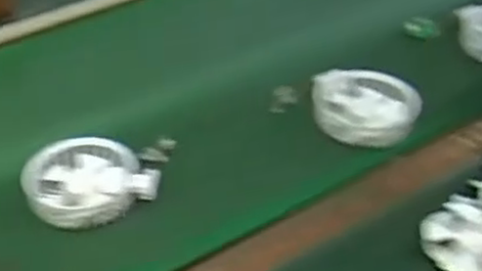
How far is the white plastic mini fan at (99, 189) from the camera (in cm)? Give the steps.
Edge pixels: (25, 197), (160, 170)
Actual size ≈ 11.9 cm
Apparent size = √((160 - 25)² + (197 - 170)²) = 138 px
Focal length ≈ 730 px
Depth = focal length · actual size / apparent size = 730 · 11.9 / 138 = 62.9 cm
